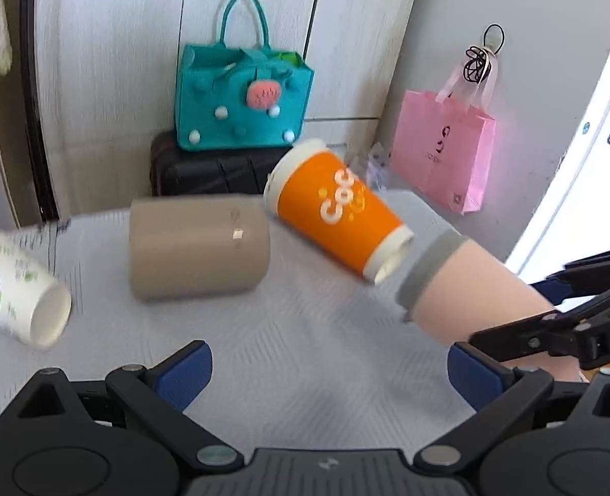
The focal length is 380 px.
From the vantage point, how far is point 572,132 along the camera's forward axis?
0.66 m

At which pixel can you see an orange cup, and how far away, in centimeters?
[336, 209], 33.7 centimeters

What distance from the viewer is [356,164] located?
128.4 cm

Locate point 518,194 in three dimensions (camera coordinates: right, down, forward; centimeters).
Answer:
(52.2, -13.5, 82.7)

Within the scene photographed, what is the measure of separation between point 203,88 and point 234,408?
0.65 m

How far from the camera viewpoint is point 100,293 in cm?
28.1

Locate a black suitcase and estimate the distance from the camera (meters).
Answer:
(203, 173), 0.809 meters

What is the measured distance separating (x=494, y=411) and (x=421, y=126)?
1.03 metres

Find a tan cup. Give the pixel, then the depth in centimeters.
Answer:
[196,249], 26.2 centimeters

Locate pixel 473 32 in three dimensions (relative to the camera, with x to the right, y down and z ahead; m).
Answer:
(0.455, -0.600, 0.856)

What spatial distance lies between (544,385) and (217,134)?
2.692ft

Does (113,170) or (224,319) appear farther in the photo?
(113,170)

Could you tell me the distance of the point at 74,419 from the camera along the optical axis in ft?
0.21

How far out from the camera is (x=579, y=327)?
127 mm

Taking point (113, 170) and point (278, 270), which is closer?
point (278, 270)

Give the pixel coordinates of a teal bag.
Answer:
[245, 93]

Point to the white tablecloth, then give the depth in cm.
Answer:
(300, 349), 28.3 cm

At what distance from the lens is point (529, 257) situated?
91.9cm

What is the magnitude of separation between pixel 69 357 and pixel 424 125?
99.5cm

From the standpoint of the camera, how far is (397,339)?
30.7cm

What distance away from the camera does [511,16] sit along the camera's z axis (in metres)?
0.73

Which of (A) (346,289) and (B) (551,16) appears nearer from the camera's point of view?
(A) (346,289)

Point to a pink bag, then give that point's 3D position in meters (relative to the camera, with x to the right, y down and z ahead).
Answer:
(444, 155), at (0.365, -0.246, 0.939)
